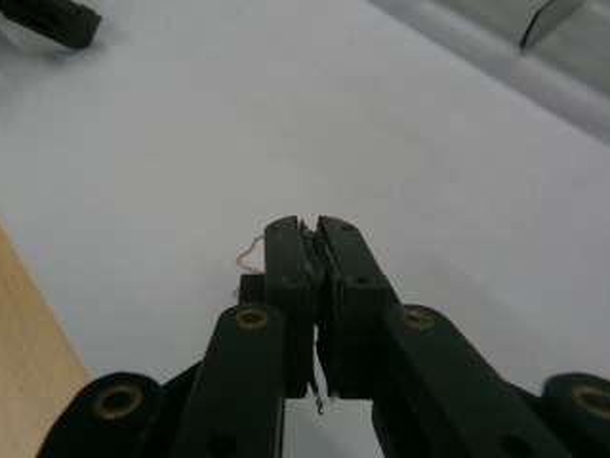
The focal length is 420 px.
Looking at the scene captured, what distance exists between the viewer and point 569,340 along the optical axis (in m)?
0.145

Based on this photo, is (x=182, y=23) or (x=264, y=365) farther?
(x=182, y=23)

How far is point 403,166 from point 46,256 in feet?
0.507

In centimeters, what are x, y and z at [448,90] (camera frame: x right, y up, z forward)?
(6.4, 6.2, 19.0)

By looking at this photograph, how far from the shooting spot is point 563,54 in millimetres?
191

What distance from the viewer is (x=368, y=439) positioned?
137mm

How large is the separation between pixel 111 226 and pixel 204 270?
0.048 meters

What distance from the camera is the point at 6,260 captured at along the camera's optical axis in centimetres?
18.0

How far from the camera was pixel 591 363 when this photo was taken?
0.142 m

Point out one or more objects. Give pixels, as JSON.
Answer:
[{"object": "thin orange wire", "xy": [239, 260]}]

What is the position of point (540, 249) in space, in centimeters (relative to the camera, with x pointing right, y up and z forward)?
(8.6, -0.7, 15.8)

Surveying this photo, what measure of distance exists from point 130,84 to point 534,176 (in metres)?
0.190

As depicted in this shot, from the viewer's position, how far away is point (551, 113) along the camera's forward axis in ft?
0.597

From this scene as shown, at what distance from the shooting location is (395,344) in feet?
0.219

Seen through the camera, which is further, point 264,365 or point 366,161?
point 366,161

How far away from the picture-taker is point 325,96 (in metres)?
0.193

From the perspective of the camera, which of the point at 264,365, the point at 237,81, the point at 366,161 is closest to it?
the point at 264,365

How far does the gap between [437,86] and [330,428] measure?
0.492ft
